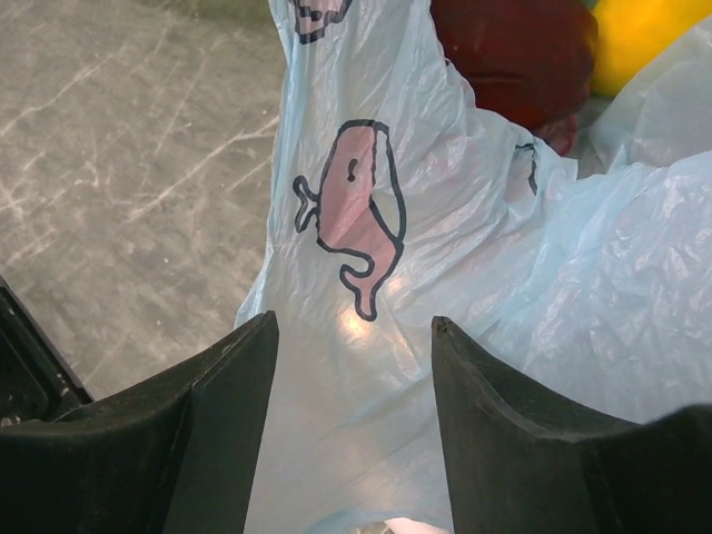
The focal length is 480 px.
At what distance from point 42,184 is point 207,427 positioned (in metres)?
0.396

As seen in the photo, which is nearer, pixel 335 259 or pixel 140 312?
pixel 335 259

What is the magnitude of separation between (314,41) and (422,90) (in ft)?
0.112

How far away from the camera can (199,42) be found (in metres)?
0.352

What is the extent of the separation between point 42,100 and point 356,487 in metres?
0.416

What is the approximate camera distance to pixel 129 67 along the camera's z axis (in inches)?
14.72

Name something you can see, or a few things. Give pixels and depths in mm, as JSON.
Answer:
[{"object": "dark red fruit", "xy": [512, 50], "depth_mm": 197}]

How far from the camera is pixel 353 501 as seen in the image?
0.159 metres

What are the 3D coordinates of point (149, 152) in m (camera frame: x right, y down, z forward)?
(-0.153, -0.085, 0.360)

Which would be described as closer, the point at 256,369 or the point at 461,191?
the point at 256,369

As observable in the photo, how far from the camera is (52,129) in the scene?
39.7 cm

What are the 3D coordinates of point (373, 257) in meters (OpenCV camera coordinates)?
(0.006, -0.003, 0.152)

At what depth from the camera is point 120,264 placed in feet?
1.188

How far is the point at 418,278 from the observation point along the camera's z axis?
15.0 centimetres

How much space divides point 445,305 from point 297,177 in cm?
5.9

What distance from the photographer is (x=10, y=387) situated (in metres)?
0.378

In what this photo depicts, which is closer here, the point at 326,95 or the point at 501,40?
the point at 326,95

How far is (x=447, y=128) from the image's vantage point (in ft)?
0.470
